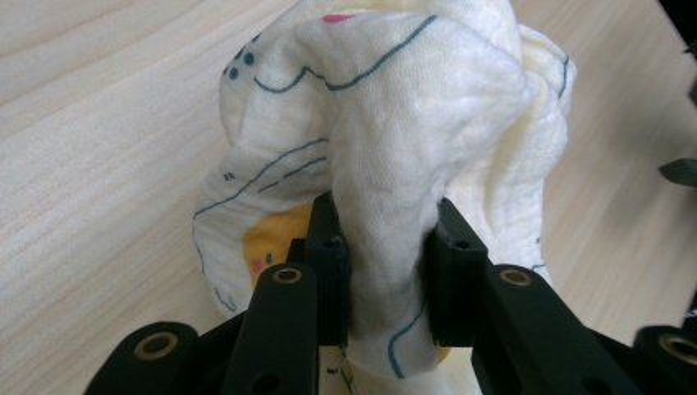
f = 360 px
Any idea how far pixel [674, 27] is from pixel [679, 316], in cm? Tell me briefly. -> The Euclidean distance from pixel [674, 27] to pixel [679, 316] measures 24.8 cm.
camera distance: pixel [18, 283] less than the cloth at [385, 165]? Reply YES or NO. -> NO.
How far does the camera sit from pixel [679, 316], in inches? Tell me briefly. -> Seen from the camera, pixel [679, 316] lies at a depth of 10.3 in.
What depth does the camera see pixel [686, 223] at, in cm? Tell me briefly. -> From the lens, pixel [686, 223] is about 28.0 cm away.
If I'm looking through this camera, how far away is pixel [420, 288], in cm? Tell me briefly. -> From the lens, pixel [420, 288] is about 8.2 cm away.
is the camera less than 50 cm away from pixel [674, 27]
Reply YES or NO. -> YES.
